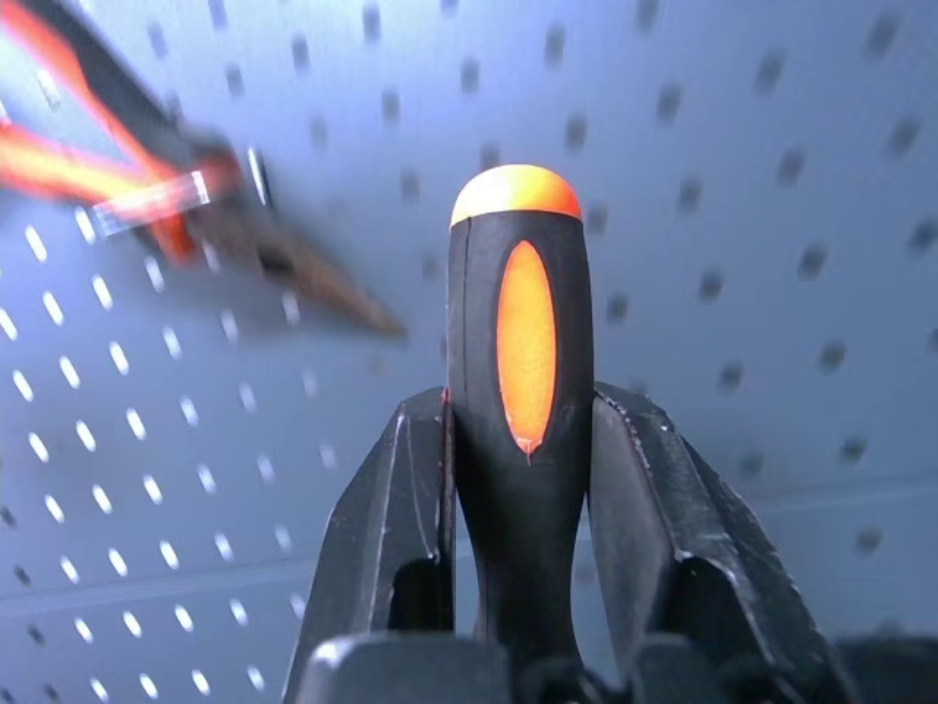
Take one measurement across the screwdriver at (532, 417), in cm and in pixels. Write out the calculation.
True span ≈ 2.0 cm
Edges: (455, 417), (589, 417)
Span in the image = 589 − 455 = 134 px
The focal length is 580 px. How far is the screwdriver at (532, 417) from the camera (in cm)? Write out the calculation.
Distance = focal length × true span ÷ span in the image = 580 × 2.0 ÷ 134 = 8.7 cm
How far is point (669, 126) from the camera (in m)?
0.146
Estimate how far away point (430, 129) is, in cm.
15.5
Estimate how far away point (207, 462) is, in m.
0.174
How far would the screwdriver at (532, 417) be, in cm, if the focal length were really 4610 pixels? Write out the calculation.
Distance = focal length × true span ÷ span in the image = 4610 × 2.0 ÷ 134 = 68.8 cm
